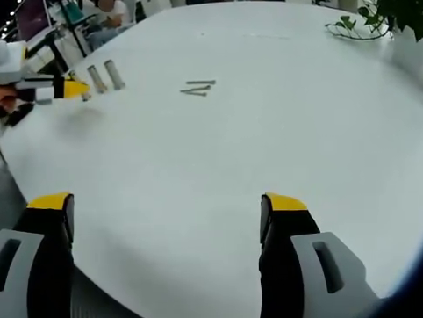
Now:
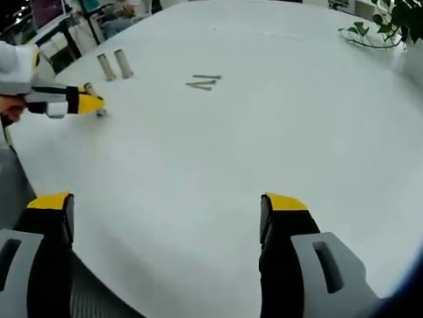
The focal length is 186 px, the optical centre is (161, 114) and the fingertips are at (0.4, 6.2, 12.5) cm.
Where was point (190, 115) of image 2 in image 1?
[188, 122]
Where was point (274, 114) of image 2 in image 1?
[270, 115]
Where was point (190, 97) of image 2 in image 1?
[185, 103]
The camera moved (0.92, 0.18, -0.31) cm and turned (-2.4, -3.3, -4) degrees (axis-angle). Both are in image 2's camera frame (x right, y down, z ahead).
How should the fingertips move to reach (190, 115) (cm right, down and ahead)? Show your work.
Match in image 1: (188, 122)
Lens distortion: small
With the camera's turn undone = (188, 122) rotated by (2.4, 3.3, 4) degrees = (199, 117)
Disparity in x = 199 - 190 = 9 px, too small to triangulate
Depth by eye ~ 25.7 cm
Right of the camera = (x - centre x) * depth / focal length = (190 - 161) * 25.7 / 186 = 4.0 cm
Down from the camera = (y - centre y) * depth / focal length = (115 - 114) * 25.7 / 186 = 0.1 cm
Offset = (right, down, depth) - fingertips = (4.0, 0.1, 25.7) - (0.4, 6.2, 12.5) = (3.6, -6.1, 13.2) cm
Is that point where the fingertips would close? no
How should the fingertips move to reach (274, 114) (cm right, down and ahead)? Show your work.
Match in image 1: (270, 115)
Lens distortion: too large to triangulate
Depth by eye ~ 21.3 cm
Right of the camera ~ 14.8 cm
Down from the camera ~ 0.0 cm
Offset = (right, down, depth) - fingertips = (14.8, 0.0, 21.3) - (0.4, 6.2, 12.5) = (14.4, -6.2, 8.8) cm
Is that point where the fingertips would close? no
